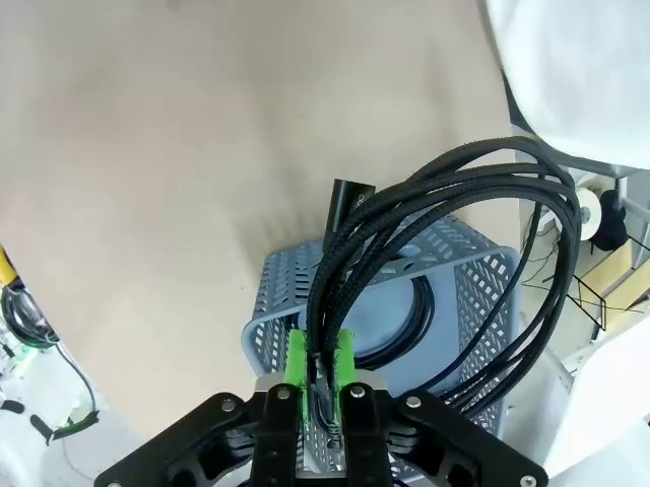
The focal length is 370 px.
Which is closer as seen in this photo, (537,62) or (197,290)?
(537,62)

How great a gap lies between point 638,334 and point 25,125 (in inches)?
41.18

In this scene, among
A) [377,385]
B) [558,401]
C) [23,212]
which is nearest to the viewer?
[377,385]

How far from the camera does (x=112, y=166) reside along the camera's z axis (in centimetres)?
30.8

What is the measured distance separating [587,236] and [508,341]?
58.31 inches

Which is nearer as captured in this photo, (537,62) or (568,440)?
(537,62)

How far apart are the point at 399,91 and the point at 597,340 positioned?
2282 mm

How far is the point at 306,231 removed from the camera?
363 millimetres

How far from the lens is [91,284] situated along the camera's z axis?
359mm

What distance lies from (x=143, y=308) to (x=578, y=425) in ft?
3.04

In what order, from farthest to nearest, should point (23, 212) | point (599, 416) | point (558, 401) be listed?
point (558, 401) > point (599, 416) > point (23, 212)

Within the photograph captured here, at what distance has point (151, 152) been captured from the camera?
30.9 cm

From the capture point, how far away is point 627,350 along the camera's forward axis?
571 mm

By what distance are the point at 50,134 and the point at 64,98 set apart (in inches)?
1.58

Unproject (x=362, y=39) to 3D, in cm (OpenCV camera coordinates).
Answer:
(3.0, -18.8, 28.8)

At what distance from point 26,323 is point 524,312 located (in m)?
1.89

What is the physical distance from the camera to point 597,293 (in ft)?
4.64

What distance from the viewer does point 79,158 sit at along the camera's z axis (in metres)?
0.30

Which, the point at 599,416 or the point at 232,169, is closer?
the point at 232,169

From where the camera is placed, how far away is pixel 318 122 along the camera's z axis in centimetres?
31.7

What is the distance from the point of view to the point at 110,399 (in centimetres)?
43.8

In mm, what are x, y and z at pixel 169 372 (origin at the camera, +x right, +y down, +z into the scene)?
(-203, 156, 424)

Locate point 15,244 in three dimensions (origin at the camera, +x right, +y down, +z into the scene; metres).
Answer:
(-0.369, -0.008, 0.323)
